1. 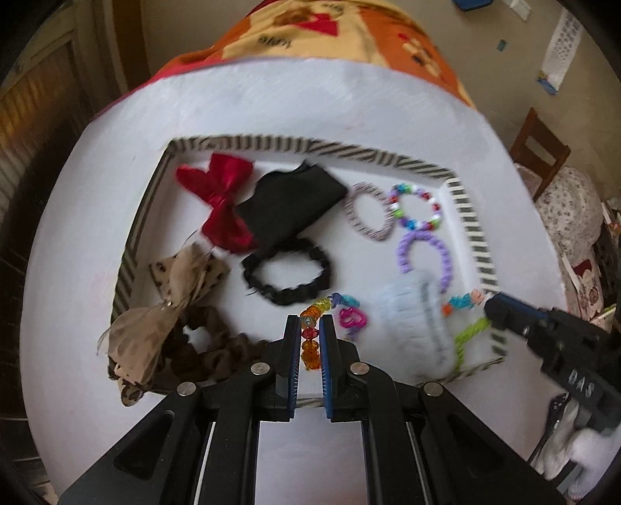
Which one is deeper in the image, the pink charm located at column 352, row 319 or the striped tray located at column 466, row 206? The striped tray lies farther out.
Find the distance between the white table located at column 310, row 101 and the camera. Roughly 253 millimetres.
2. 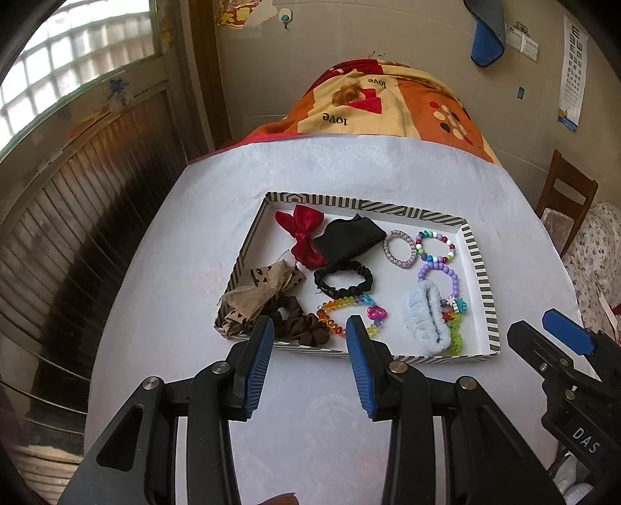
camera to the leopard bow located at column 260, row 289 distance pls It's about 241 millimetres away.
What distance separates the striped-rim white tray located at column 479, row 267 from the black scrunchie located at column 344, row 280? Close to 201 millimetres.
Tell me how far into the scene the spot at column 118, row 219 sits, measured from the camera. That's 371 millimetres.
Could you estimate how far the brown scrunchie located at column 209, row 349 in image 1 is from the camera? Somewhere near 140 millimetres.
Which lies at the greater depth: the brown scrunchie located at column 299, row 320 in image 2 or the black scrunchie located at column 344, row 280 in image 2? Looks like the black scrunchie.
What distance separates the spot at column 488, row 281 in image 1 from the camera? 194 millimetres, roughly.
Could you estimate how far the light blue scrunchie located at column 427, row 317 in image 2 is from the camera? Approximately 222 millimetres.
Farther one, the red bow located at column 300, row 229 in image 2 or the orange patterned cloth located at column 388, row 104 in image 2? The orange patterned cloth is further.
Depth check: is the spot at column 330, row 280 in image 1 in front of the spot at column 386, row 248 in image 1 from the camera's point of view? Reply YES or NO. YES
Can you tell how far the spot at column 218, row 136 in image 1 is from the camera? I'd estimate 201 millimetres.
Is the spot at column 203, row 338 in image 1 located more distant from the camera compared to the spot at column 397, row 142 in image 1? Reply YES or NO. NO
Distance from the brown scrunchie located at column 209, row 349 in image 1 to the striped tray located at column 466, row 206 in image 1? Somewhere around 288 millimetres.
